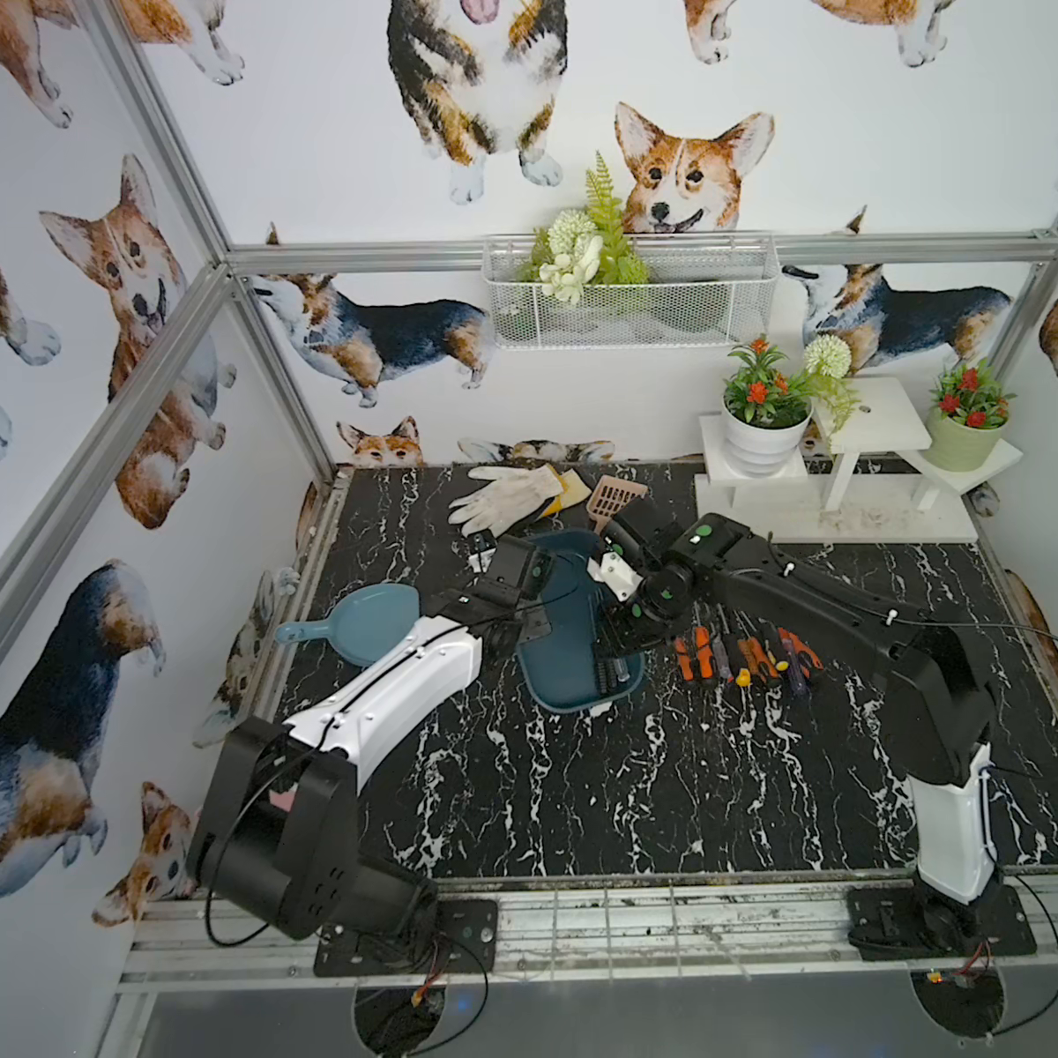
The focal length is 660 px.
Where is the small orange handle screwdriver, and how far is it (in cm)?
(759, 651), 96.7 cm
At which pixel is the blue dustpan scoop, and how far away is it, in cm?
(355, 624), 102.9 cm
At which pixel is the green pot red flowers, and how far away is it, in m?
(965, 421), 0.938 m
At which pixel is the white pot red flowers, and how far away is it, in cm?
(766, 410), 88.9 cm
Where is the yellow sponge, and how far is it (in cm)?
(574, 488), 119.1 cm
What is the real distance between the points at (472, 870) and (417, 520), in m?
0.588
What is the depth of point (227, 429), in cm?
94.9
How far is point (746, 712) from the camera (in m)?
0.926
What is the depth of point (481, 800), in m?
0.856
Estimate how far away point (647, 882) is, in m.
0.805
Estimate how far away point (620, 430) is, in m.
1.225
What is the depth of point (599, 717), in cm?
92.4
